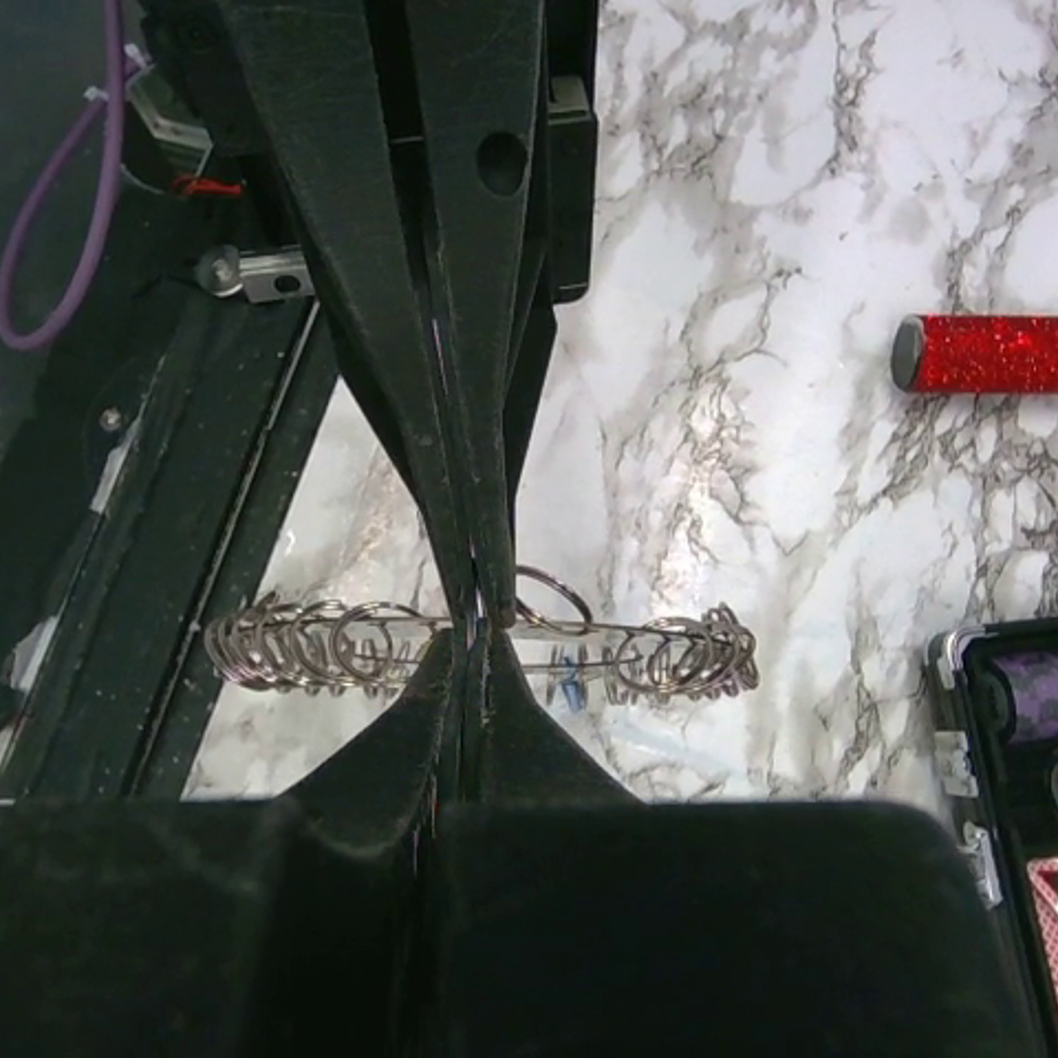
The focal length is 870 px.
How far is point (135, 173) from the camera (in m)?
0.492
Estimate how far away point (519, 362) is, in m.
0.190
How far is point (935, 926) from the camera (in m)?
0.031
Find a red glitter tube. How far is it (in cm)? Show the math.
Location: (942, 353)
Opposite edges: (1050, 318), (1050, 391)
Size in the image = 391 - 318 = 73 px
True size: about 3.6 cm
Depth = focal length * true size / size in the image = 870 * 3.6 / 73 = 42.9 cm
